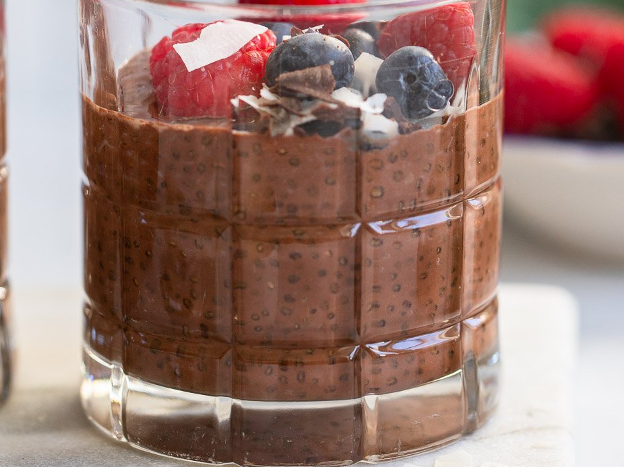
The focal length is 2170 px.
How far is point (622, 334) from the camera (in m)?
0.517
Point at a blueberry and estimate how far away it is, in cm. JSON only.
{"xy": [310, 57], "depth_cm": 38.9}
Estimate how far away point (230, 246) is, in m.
0.401
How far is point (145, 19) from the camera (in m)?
0.407
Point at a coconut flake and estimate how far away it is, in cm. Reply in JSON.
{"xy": [217, 42], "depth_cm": 39.6}
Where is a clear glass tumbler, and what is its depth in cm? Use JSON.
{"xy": [292, 208], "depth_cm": 39.7}
